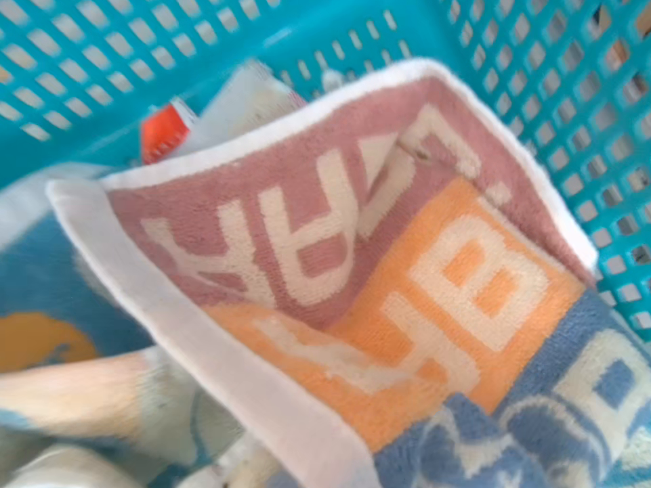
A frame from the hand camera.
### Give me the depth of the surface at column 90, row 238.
approximately 13.7 cm

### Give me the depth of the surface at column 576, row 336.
approximately 14.1 cm

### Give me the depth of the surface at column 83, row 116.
approximately 22.3 cm

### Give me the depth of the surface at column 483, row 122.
approximately 15.9 cm

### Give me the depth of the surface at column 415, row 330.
approximately 15.5 cm

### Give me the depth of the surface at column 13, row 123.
approximately 21.3 cm

